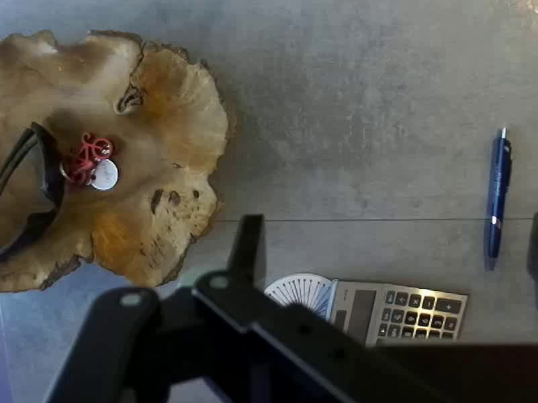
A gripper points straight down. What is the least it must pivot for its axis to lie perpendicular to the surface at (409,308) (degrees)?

4

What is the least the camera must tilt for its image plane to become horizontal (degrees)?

15

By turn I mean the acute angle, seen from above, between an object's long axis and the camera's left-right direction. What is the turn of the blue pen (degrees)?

89

